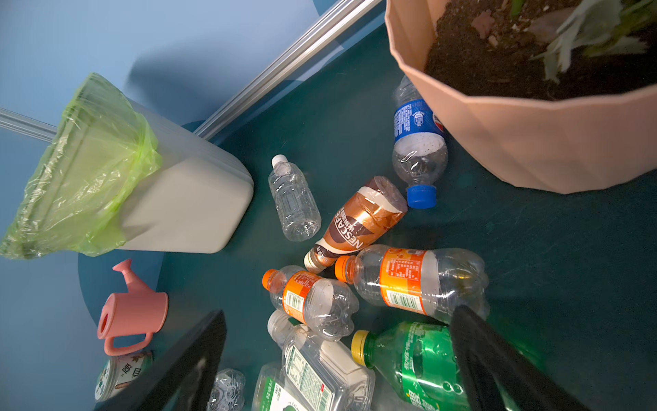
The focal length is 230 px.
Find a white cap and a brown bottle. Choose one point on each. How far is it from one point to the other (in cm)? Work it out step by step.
White cap: pixel (279, 159), depth: about 43.3 cm
Brown bottle: pixel (375, 209), depth: about 26.0 cm
Gap in the image plane: about 16.4 cm
Depth gap = 43.3 - 26.0 = 17.3 cm
Straight-line distance = sqrt(gap in the image plane^2 + depth gap^2) = sqrt(16.4^2 + 17.3^2) = 23.8 cm
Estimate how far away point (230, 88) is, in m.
0.547
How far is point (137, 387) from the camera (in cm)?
6.2
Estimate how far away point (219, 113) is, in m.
0.561
